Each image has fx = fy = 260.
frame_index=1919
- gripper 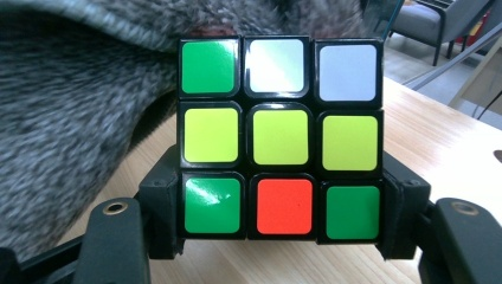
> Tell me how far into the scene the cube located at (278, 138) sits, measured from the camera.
7.5 cm.
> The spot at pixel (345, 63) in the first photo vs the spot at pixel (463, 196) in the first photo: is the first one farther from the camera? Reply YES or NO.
NO.
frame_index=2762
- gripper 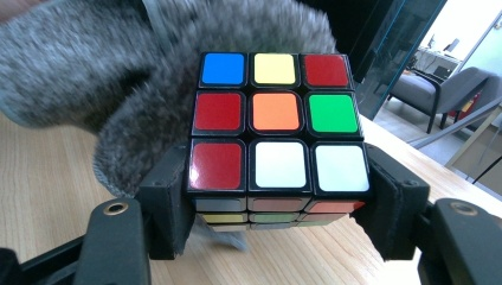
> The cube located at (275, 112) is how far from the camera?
8.9 cm.
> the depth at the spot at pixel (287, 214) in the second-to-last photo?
7.7 cm.
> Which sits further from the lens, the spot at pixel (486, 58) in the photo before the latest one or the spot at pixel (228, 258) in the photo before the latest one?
The spot at pixel (486, 58) in the photo before the latest one.
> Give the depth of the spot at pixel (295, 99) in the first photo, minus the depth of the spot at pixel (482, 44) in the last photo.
-338.2 cm.
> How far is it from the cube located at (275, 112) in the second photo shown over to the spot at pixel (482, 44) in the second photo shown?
477.9 cm.
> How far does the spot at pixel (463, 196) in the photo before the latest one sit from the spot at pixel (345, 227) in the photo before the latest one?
27.6 cm.
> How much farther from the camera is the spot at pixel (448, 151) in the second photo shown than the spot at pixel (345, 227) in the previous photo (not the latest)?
241.0 cm.
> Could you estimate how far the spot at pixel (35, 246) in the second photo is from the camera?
15.2 cm.
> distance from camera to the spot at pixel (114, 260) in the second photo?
4.8 cm.
